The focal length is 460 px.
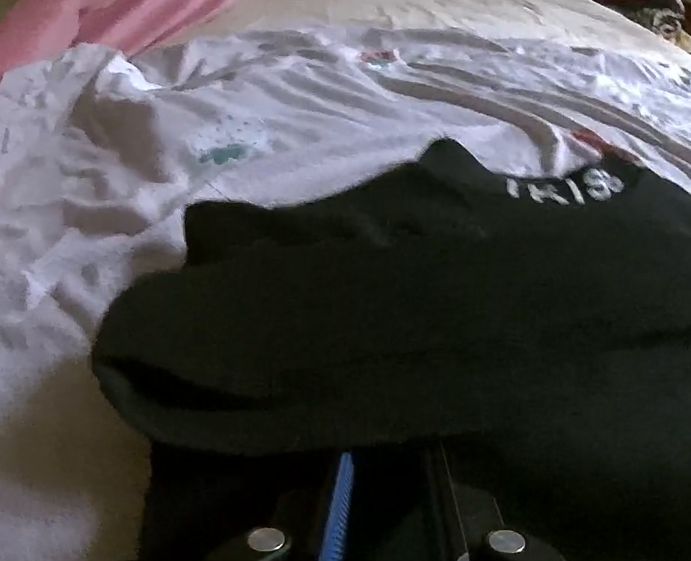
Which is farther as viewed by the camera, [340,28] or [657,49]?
[657,49]

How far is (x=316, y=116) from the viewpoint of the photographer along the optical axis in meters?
0.35

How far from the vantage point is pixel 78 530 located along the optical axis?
0.13m

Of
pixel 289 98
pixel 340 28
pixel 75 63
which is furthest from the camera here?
pixel 340 28

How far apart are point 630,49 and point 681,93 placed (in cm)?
33.2

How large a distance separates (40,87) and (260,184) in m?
0.40

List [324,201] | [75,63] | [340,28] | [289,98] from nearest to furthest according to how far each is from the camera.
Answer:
[324,201] < [289,98] < [75,63] < [340,28]

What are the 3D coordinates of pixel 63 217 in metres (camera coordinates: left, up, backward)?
(0.204, 0.052, -0.287)

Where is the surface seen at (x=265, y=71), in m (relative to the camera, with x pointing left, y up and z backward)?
(0.077, 0.200, -0.403)

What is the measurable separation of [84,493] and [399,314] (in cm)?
13.7

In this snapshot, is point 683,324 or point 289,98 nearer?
point 683,324

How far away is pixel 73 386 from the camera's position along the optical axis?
17.7 cm

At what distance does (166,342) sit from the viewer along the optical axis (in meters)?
0.14

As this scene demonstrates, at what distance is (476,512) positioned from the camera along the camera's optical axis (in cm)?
8.0

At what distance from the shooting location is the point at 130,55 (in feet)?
2.10

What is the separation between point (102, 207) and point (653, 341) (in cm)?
30.5

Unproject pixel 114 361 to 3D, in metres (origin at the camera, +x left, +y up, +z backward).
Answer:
(0.074, -0.024, -0.132)

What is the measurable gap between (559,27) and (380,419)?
37.50 inches

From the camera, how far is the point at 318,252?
170 mm

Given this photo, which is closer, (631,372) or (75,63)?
(631,372)

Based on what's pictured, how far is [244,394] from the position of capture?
12.9 centimetres

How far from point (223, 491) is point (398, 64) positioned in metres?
0.47

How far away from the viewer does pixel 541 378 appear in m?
0.13
